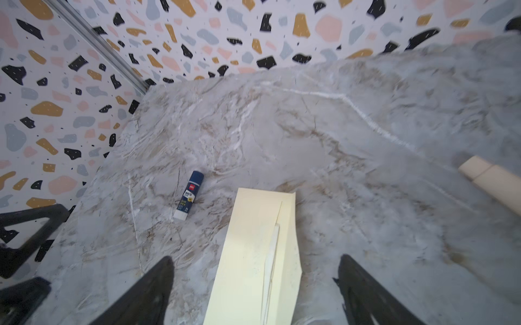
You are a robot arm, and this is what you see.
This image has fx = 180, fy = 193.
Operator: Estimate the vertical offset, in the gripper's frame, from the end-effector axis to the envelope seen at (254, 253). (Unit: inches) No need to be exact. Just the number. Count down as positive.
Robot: 7
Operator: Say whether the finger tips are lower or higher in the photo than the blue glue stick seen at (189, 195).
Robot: lower
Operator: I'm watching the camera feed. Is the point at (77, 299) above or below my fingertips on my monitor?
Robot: below
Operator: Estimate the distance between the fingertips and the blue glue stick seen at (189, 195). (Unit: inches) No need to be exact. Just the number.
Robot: 13
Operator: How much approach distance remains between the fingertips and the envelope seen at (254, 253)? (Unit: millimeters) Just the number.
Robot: 144
